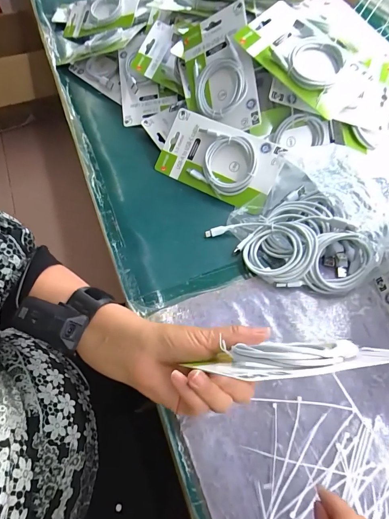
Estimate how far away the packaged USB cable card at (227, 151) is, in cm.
46.6
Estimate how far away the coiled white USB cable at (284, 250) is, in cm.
40.3
